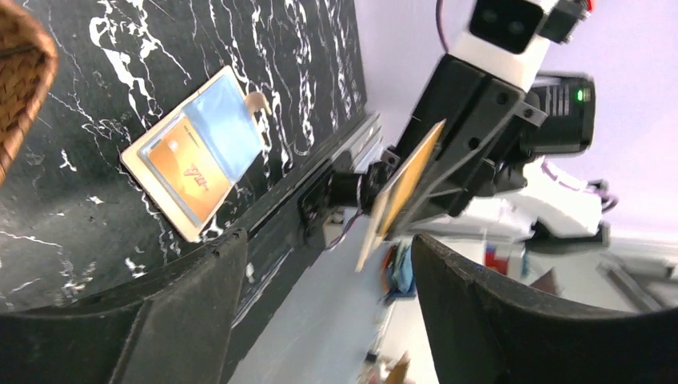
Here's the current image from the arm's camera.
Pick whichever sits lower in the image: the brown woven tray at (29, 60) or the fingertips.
the fingertips
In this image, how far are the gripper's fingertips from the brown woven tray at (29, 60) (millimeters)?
164mm
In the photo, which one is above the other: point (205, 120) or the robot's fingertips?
point (205, 120)
